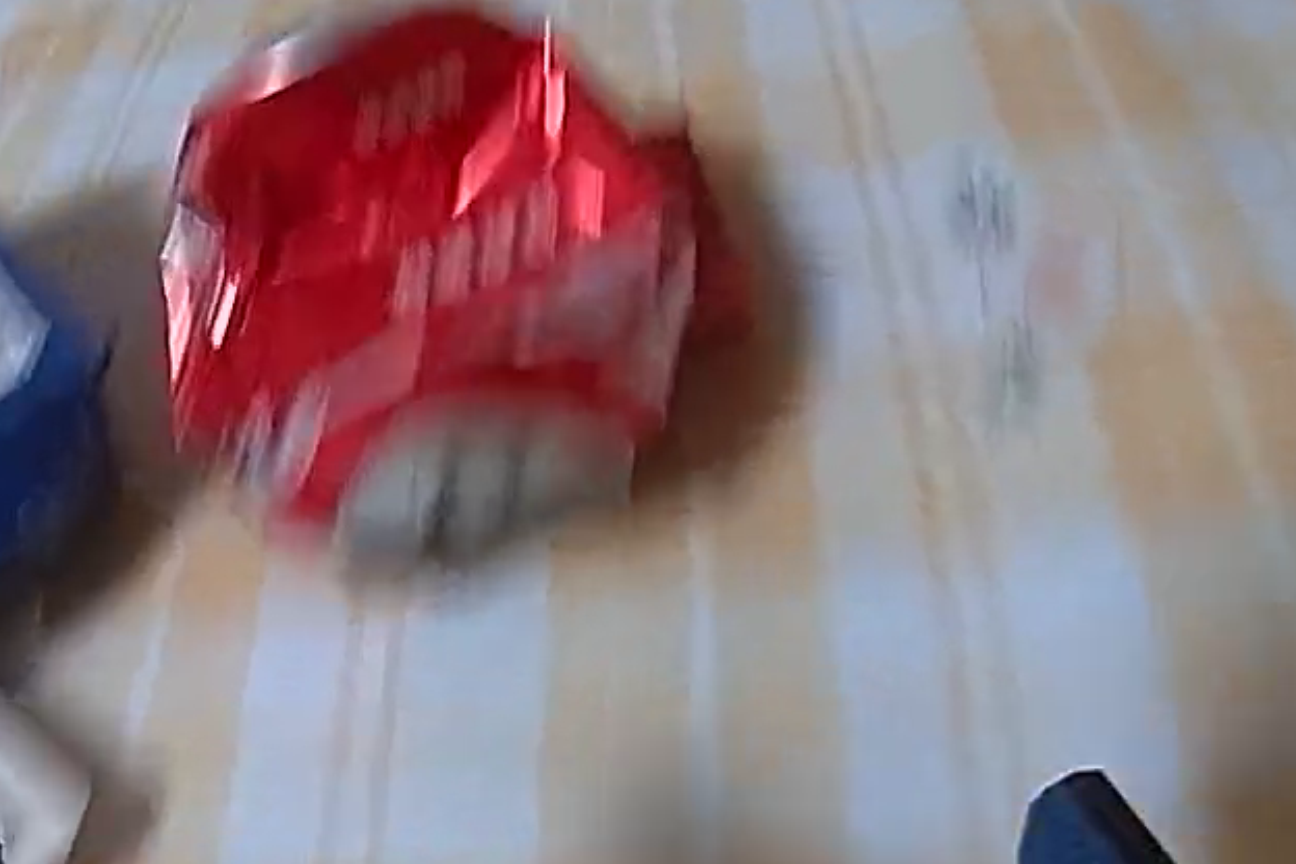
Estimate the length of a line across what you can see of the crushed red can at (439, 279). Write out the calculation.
True size ≈ 9.7 cm
Edge pixels: (379, 16), (500, 540)
Size in the image = √((500 − 379)² + (540 − 16)²) = 538 px
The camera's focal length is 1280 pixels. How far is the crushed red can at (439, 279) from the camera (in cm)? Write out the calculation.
Distance from the camera = focal length × true size ÷ size in the image = 1280 × 9.7 ÷ 538 = 23.1 cm
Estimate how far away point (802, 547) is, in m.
0.221
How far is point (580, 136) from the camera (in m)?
0.221
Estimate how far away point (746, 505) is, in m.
0.230
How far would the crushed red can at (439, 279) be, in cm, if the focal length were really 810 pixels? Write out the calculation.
Distance from the camera = focal length × true size ÷ size in the image = 810 × 9.7 ÷ 538 = 14.6 cm
